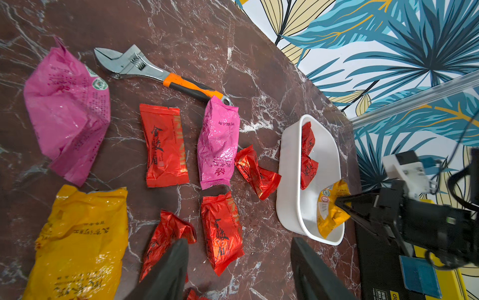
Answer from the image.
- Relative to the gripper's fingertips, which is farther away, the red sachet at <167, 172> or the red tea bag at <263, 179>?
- The red tea bag.
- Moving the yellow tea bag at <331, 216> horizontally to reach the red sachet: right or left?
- Left.
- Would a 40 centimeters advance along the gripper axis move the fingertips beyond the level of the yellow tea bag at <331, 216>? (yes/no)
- Yes.
